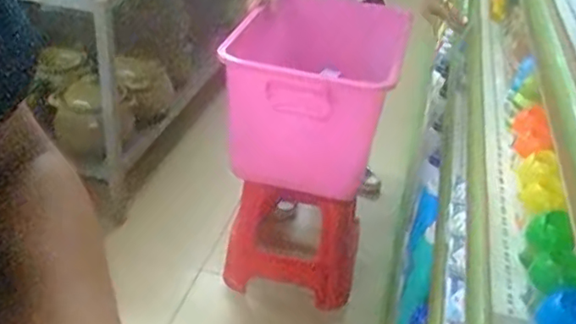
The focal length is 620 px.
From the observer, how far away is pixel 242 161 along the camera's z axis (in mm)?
1547

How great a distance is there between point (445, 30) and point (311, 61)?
74.7 cm

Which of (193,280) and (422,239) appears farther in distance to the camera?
(193,280)

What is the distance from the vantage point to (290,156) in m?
1.470

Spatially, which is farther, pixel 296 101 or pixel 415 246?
pixel 415 246

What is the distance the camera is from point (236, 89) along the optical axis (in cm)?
144.2

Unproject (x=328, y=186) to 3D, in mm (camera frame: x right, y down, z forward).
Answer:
(96, 59, 1474)

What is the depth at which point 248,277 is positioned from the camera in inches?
76.17

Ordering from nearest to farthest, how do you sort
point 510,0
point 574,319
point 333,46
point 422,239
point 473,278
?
point 574,319 < point 473,278 < point 510,0 < point 422,239 < point 333,46

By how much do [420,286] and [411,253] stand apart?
9.1 cm

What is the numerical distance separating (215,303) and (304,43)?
837mm

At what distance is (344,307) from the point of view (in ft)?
5.804

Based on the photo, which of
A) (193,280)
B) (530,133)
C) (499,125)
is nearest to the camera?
(530,133)

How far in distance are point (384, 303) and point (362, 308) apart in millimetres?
80

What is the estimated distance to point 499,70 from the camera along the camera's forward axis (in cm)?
116.6

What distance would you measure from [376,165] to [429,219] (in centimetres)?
79.2

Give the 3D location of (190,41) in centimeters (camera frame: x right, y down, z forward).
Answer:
(-30.5, -37.5, 192.9)

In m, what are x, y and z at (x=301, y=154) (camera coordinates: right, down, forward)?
(0.033, -0.018, 1.451)

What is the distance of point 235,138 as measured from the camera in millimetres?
1532

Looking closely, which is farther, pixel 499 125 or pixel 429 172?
pixel 429 172

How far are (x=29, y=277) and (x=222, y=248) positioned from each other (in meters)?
1.661

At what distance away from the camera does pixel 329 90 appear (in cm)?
135.1

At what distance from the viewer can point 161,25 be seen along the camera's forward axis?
78.84 inches
